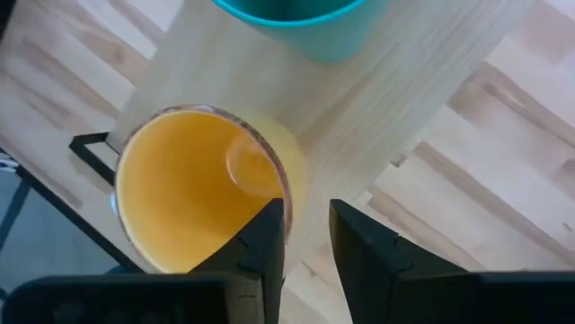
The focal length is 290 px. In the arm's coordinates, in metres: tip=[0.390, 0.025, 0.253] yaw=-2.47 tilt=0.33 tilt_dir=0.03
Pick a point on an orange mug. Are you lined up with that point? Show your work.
Orange mug: pixel (210, 161)
Where the gripper would land: (341, 162)
Offset right in the picture ≈ -0.083 m
Offset up in the picture ≈ 0.005 m
Picture right, in the arm's axes = (cos(yaw), sin(yaw)) = (cos(-2.47), sin(-2.47)) = (-0.783, -0.622)
Picture up, in the arm's axes = (-sin(yaw), cos(yaw)) = (0.622, -0.783)
Move = offset right · picture right + offset up · picture up = -0.083 · (-0.783, -0.622) + 0.005 · (0.622, -0.783) = (0.068, 0.048) m
New position = tip + move = (0.390, 0.025) + (0.068, 0.048) = (0.458, 0.073) m
Length of the move = √(0.068² + 0.048²) = 0.083 m
Lined up (within 0.02 m)? 0.083 ≥ 0.02, so no
